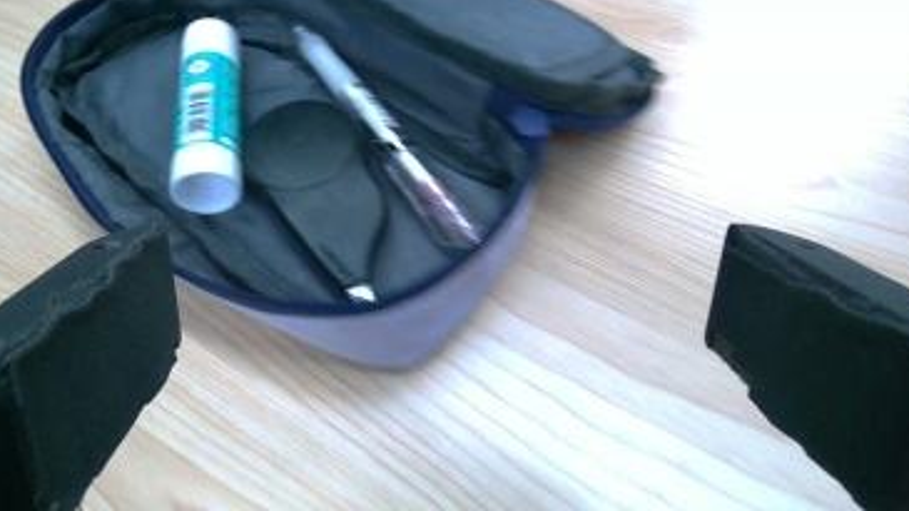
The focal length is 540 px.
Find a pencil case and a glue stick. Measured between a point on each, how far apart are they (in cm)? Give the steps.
Pencil case: pixel (489, 68), depth ≈ 19.8 cm
Glue stick: pixel (205, 155), depth ≈ 19.7 cm
Difference across the image ≈ 10.8 cm
Depth difference = 19.8 - 19.7 = 0.1 cm
Straight-line distance = sqrt(difference across the image^2 + depth difference^2) = sqrt(10.8^2 + 0.1^2) = 10.8 cm
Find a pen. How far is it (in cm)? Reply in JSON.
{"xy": [437, 208], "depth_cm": 20.4}
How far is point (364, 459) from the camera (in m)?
0.17
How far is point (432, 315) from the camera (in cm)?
17.3
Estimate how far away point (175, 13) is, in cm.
26.8
